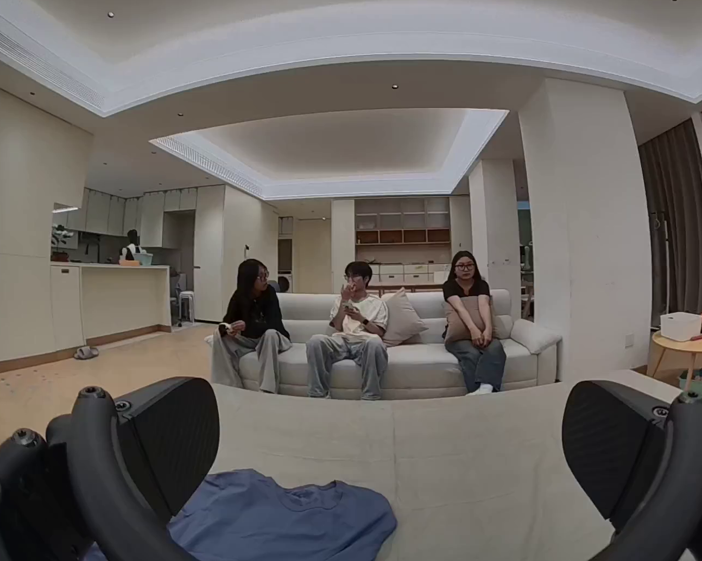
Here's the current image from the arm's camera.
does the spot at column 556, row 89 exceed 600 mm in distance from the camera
yes
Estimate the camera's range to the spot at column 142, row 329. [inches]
about 146.0 in
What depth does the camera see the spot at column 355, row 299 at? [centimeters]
about 254.0 cm
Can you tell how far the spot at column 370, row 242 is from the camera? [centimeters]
about 598.1 cm
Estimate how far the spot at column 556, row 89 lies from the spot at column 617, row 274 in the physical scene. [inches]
about 56.6 in
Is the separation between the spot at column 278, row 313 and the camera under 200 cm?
no
